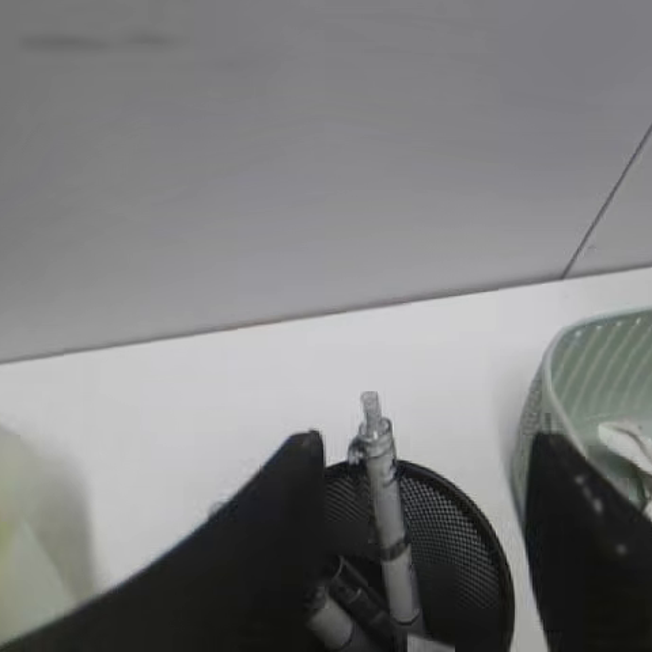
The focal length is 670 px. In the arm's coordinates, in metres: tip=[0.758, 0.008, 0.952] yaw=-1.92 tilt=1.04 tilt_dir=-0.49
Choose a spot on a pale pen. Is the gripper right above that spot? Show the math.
Pale pen: at (387, 531)
Spot straight below the gripper: (336, 618)
Error right in the picture ≈ 0.014 m
Error up in the picture ≈ 0.025 m
Picture right, in the arm's axes = (cos(yaw), sin(yaw)) = (cos(-1.92), sin(-1.92)) = (-0.342, -0.940)
Picture up, in the arm's axes = (-sin(yaw), cos(yaw)) = (0.940, -0.342)
Move = error right × picture right + error up × picture up = 0.014 × (-0.342, -0.940) + 0.025 × (0.940, -0.342) = (0.019, -0.022) m
New position = tip + move = (0.758, 0.008) + (0.019, -0.022) = (0.777, -0.014) m
Distance to move = √(0.019² + (-0.022)²) = 0.029 m
Lined up (within 0.02 m)? 0.029 ≥ 0.02, so no
